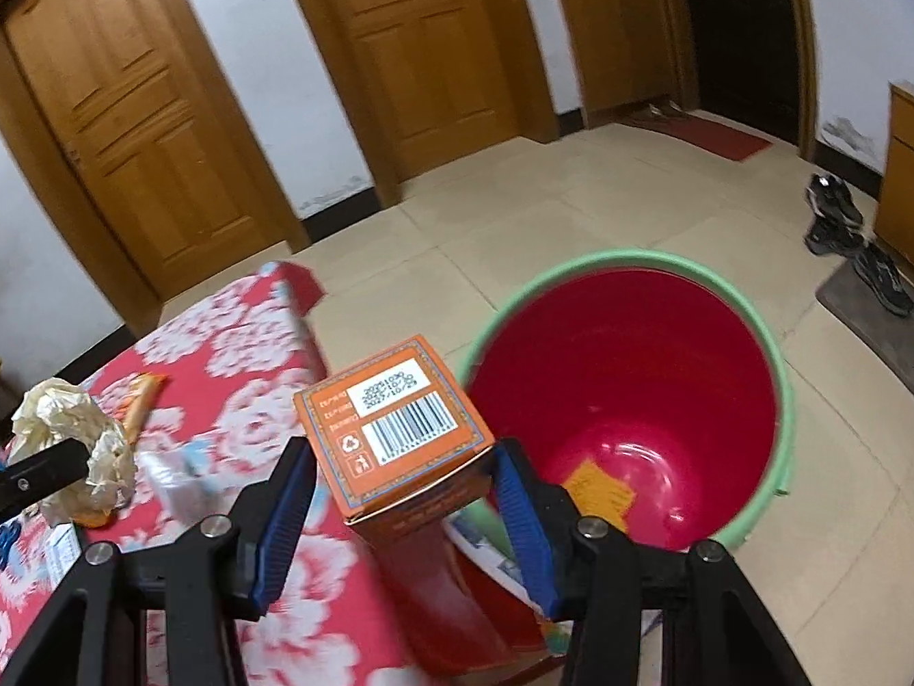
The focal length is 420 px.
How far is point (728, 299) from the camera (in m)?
0.233
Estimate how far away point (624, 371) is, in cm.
37.0
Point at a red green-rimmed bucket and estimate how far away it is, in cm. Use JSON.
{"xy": [634, 363], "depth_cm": 35.7}
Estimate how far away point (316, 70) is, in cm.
137.1
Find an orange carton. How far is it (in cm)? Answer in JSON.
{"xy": [398, 438], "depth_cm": 10.8}
